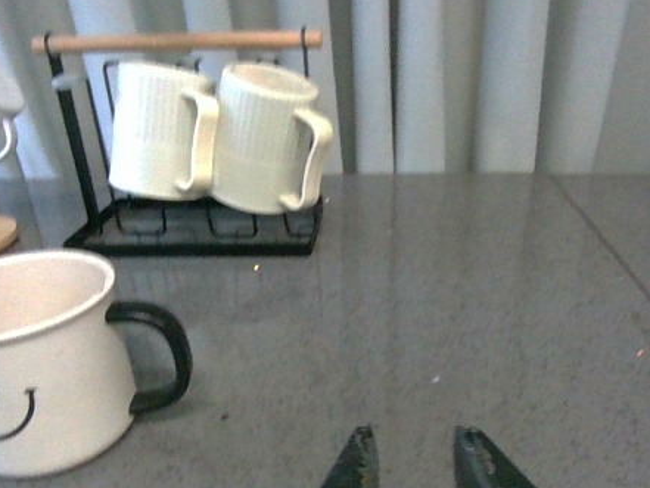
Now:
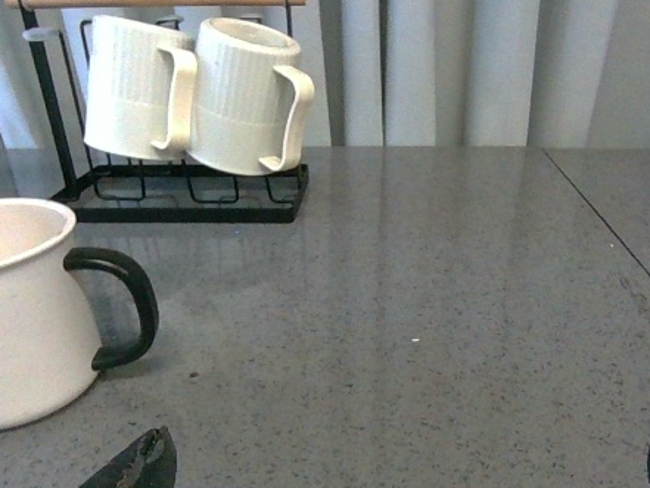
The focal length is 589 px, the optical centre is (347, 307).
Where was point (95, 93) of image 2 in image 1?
[120, 137]
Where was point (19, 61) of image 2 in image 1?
[41, 98]
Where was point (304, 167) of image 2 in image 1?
[320, 201]
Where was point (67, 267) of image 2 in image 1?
[108, 321]
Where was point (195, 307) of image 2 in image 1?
[221, 346]
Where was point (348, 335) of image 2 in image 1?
[371, 375]
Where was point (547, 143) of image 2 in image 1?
[555, 169]
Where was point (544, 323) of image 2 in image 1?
[559, 361]
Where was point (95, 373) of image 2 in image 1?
[131, 418]
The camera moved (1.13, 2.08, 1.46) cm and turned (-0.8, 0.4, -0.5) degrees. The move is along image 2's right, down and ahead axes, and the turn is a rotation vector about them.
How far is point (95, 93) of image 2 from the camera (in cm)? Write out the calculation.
Same point in image 1: (120, 137)
Lens distortion: small
Without the rotation = (120, 137) rotated by (0.8, -0.4, 0.5) degrees = (116, 126)
Parallax in y = 126 - 93 = 33 px
Pixels from centre = 126 - 307 = -181 px
Depth = (focal length · move down - pixels from centre · move ahead) / parallax = (589 · 2.08 - (-181) · 1.46) / 33 = (1225.12 - (-264.26)) / 33 = 1489.38 / 33 = 45.1 cm
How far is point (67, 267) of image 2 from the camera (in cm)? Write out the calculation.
Same point in image 1: (108, 321)
Lens distortion: small
Without the rotation = (108, 321) rotated by (0.8, -0.4, 0.5) degrees = (103, 311)
Parallax in y = 311 - 267 = 44 px
Pixels from centre = 311 - 307 = 4 px
Depth = (focal length · move down - pixels from centre · move ahead) / parallax = (589 · 2.08 - 4 · 1.46) / 44 = (1225.12 - 5.84) / 44 = 1219.28 / 44 = 27.7 cm
